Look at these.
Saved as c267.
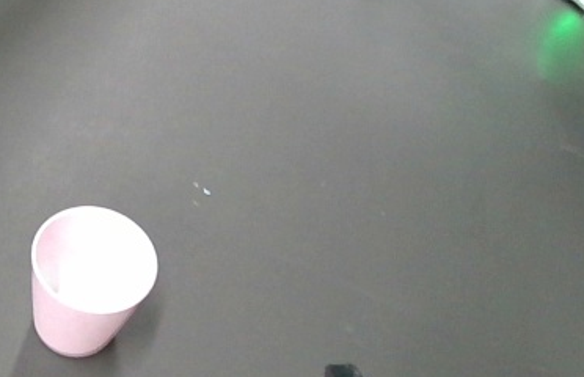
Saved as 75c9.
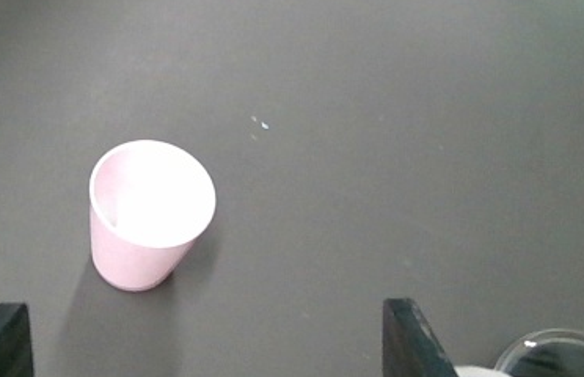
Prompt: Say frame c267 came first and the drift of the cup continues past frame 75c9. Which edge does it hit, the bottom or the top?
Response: the top

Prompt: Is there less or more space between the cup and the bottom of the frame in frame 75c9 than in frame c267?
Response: more

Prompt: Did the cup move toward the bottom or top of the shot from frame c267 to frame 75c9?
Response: top

